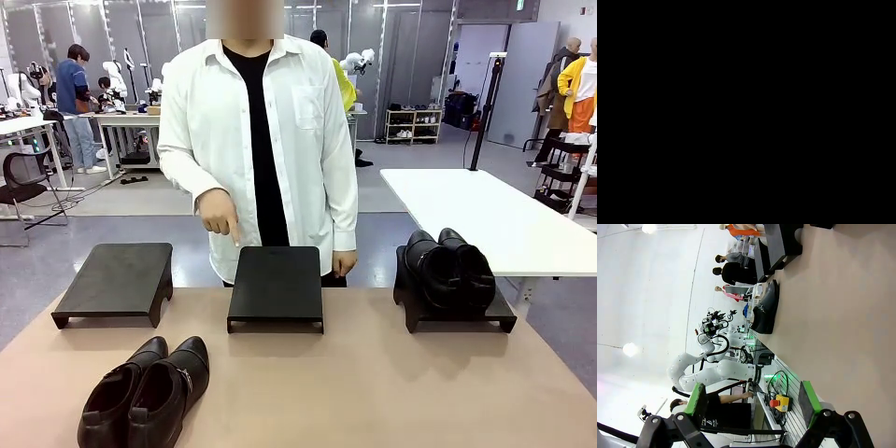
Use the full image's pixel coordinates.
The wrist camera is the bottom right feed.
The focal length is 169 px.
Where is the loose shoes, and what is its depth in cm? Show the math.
Pixel: (765, 310)
Opposite edges: (760, 333), (770, 282)
Apparent size = √((770 - 760)² + (333 - 282)²) = 52 px
Physical size ≈ 26.1 cm
Depth = focal length · physical size / apparent size = 169 · 26.1 / 52 = 84.8 cm
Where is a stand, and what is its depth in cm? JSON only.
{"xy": [781, 243], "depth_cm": 51.1}
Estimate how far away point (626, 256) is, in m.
3.739
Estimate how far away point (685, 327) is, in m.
4.723
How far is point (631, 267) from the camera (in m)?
3.867
